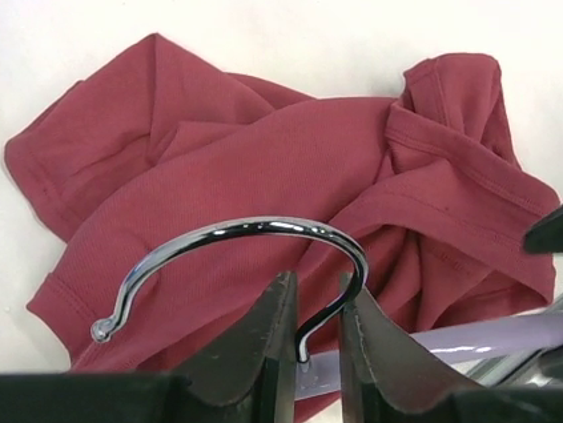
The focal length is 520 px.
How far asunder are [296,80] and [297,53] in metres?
0.021

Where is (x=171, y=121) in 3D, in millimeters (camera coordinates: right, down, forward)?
(-63, -52, 304)

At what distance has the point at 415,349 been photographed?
0.090 m

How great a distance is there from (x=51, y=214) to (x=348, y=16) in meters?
0.241

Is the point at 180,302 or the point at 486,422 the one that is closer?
the point at 486,422

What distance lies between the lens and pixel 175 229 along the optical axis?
0.283 metres

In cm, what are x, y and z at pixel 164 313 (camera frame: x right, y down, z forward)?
(-5.6, 4.9, 25.1)

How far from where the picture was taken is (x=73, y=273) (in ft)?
0.860

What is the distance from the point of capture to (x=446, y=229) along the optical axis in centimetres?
28.9

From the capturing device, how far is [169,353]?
254 millimetres

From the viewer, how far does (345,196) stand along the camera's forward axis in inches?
12.02

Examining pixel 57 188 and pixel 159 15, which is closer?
pixel 57 188

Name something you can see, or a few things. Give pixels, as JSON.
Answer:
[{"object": "lavender hanger", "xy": [507, 334]}]

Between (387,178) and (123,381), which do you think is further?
(387,178)

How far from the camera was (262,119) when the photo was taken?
0.997ft

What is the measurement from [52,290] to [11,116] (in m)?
0.112

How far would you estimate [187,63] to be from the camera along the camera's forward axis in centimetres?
31.0

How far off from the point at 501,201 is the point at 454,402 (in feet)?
0.945
